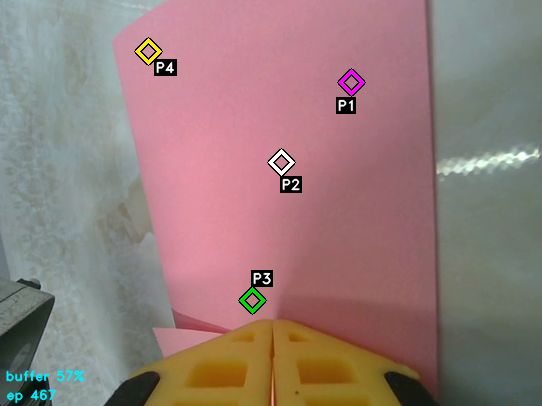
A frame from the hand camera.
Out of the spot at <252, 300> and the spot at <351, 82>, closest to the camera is the spot at <351, 82>.
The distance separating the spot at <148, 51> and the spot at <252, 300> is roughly 9cm.
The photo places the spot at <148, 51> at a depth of 12cm.
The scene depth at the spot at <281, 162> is 8cm.
